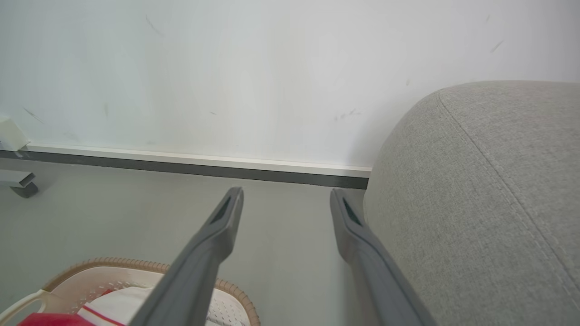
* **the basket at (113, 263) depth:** 11.3 in.
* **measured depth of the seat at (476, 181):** 6.6 in.
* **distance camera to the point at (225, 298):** 11.0 in.
